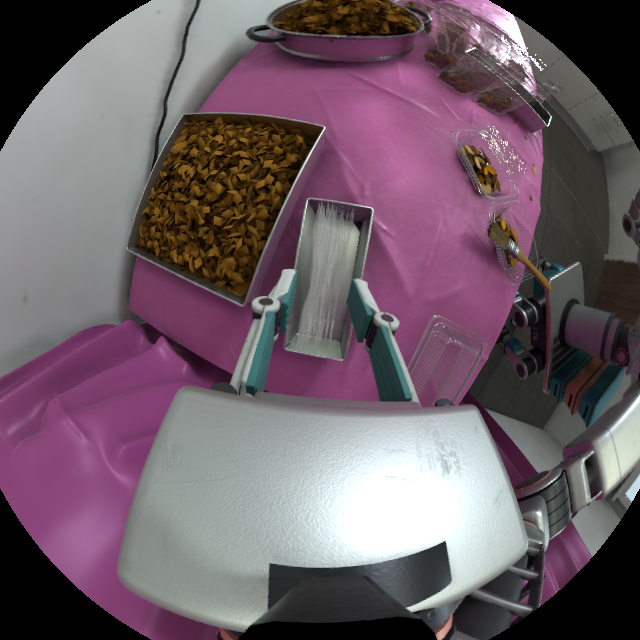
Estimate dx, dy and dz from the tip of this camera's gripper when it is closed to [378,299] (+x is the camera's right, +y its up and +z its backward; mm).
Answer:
(80, 10, -129)

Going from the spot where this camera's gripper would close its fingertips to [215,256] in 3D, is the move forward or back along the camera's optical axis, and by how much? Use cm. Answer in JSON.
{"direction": "forward", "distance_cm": 9.5}

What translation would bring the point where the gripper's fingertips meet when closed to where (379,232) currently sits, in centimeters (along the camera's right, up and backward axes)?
(7.9, 10.2, -10.4)

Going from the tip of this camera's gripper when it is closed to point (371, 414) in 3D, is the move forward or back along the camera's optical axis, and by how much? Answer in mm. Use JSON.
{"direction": "back", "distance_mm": 119}

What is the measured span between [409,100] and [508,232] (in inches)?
11.08

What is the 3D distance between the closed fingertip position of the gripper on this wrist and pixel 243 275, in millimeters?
143

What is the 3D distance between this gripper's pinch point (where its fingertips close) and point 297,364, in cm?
18.8

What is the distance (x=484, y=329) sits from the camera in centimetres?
29.3

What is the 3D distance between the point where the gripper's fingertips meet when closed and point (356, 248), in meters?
0.148

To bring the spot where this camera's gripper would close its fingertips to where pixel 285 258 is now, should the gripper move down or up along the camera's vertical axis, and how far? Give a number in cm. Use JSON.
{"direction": "up", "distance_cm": 6.9}

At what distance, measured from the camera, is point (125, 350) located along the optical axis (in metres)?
0.288

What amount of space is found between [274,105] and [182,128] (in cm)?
17.0

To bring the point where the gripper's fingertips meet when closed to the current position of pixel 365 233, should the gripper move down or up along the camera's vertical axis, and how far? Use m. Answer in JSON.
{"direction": "up", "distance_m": 0.088}

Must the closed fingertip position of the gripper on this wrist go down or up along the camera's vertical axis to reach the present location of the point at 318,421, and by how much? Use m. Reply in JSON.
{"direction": "down", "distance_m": 0.043}

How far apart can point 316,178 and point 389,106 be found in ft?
0.652

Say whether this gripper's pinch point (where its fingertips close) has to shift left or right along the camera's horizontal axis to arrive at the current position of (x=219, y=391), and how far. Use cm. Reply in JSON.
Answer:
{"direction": "left", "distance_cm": 3.0}

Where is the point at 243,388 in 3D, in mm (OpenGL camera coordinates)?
(-29, -26, -77)

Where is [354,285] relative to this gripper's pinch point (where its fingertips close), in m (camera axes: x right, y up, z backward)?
(0.025, 0.009, -0.002)

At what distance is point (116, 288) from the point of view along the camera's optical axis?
31.1cm

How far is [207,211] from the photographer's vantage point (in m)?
0.238
